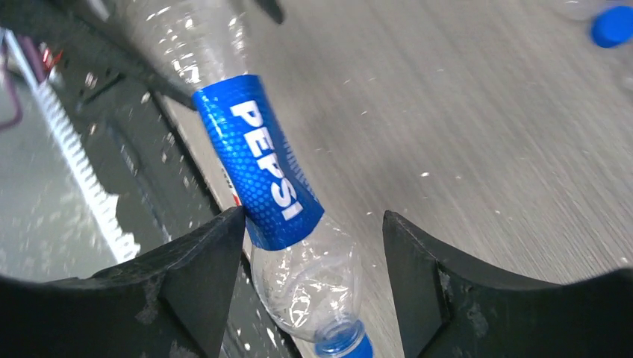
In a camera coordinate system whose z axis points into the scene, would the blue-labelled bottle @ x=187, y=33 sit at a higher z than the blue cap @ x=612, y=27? No
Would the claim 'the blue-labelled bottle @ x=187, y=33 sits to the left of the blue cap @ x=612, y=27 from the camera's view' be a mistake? No
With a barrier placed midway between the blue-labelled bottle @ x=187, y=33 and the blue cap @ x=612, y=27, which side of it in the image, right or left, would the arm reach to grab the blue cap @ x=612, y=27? Right
